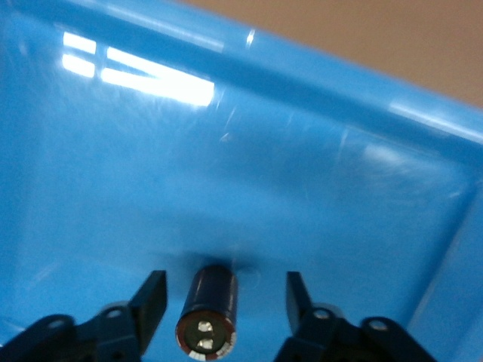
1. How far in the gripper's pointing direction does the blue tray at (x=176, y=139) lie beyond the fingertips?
0.012 m
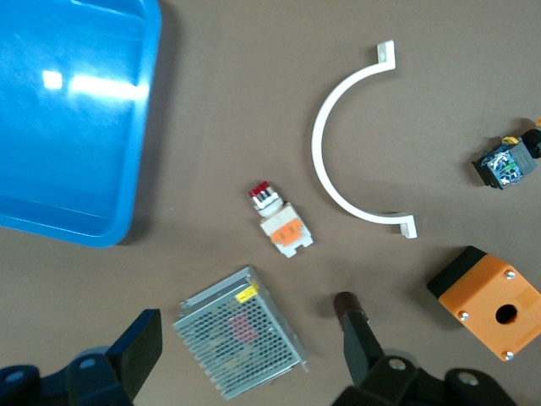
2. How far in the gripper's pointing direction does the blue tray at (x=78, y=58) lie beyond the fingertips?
0.189 m
